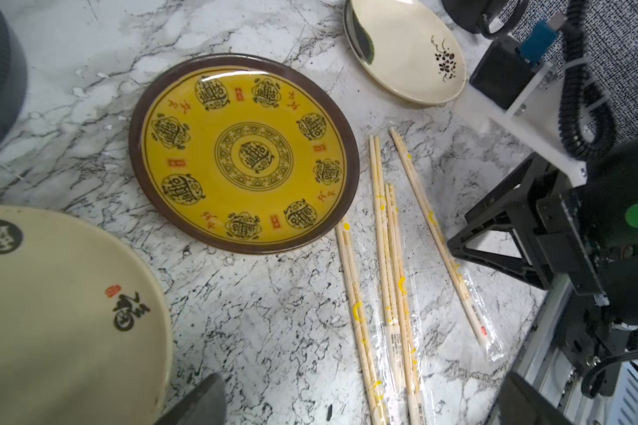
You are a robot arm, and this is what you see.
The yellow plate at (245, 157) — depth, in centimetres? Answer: 20.7 centimetres
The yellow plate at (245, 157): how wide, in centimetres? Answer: 14.6 centimetres
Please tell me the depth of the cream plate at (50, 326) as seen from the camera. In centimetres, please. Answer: 14.0 centimetres
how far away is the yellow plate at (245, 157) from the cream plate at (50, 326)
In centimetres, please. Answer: 13.1 centimetres
